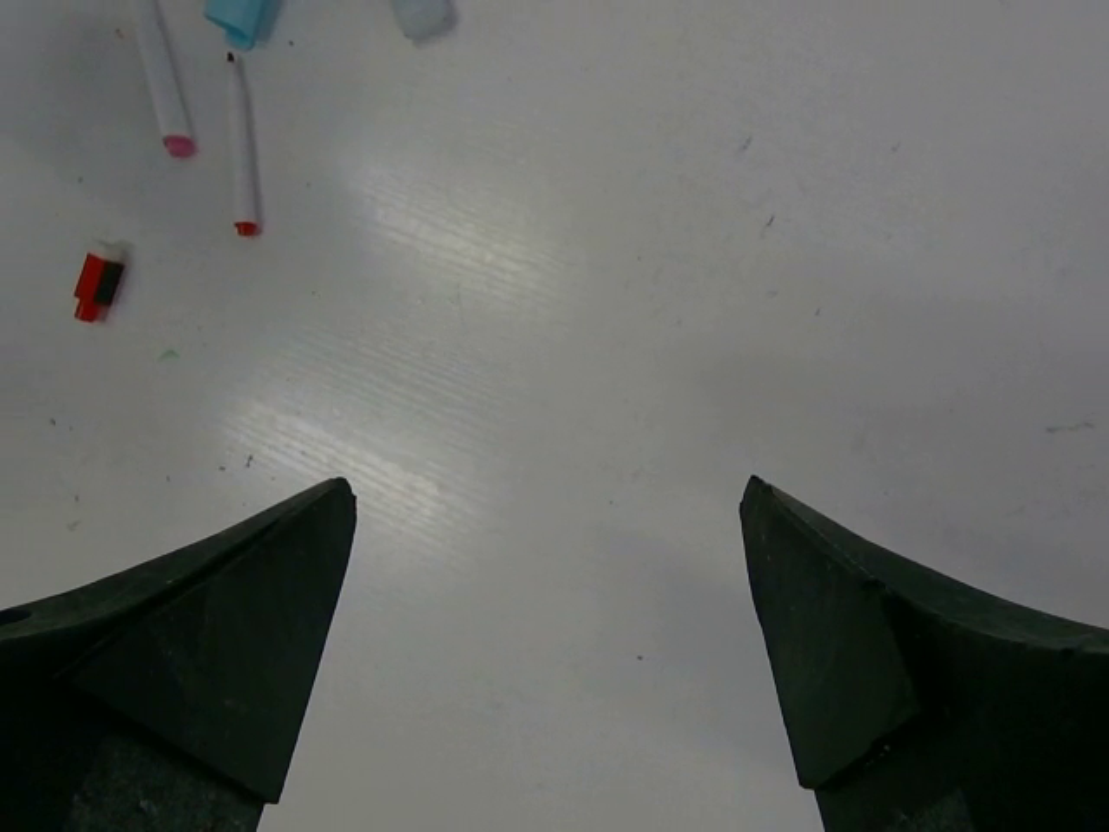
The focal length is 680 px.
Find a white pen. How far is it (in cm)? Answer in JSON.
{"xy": [245, 169], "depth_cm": 33.0}
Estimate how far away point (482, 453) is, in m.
0.319
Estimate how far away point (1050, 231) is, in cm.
27.8
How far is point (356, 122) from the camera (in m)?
0.322
